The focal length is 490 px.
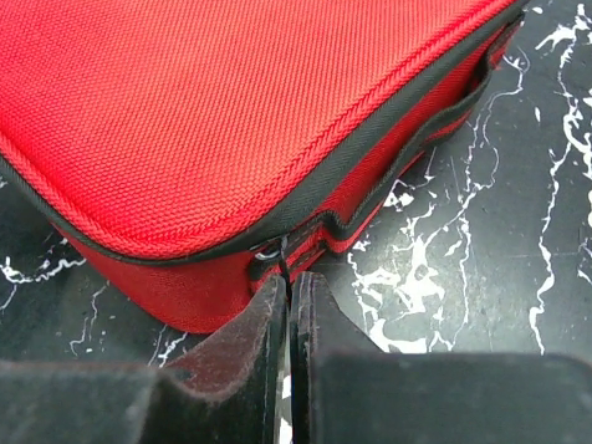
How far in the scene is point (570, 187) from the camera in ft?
0.88

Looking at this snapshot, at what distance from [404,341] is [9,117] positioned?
0.18m

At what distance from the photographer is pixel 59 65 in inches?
6.45

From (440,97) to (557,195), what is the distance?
0.357 ft

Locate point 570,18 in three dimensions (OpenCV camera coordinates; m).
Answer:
(0.191, -0.142, 0.330)

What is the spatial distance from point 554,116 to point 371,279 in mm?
160

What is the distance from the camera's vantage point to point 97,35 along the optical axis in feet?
0.56

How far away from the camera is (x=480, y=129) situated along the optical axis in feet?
0.92

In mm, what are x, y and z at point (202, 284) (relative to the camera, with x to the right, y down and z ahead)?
(-32, 21, 167)

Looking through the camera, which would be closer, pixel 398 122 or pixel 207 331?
pixel 398 122

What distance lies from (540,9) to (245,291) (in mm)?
298

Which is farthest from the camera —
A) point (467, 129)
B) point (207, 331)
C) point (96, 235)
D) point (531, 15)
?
point (531, 15)

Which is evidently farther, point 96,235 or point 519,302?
point 519,302

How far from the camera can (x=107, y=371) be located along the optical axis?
33 millimetres

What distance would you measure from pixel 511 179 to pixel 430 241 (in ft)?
0.21

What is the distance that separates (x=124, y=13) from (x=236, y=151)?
0.07 metres

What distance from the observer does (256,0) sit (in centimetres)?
17.7

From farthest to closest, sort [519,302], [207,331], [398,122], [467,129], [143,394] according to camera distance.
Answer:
[467,129], [519,302], [207,331], [398,122], [143,394]

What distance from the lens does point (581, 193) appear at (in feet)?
0.87

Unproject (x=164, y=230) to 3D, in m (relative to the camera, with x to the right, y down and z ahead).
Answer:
(-0.037, 0.002, 0.140)

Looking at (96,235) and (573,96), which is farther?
(573,96)

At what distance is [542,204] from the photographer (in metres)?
0.26

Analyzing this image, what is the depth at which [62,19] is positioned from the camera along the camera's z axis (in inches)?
6.80
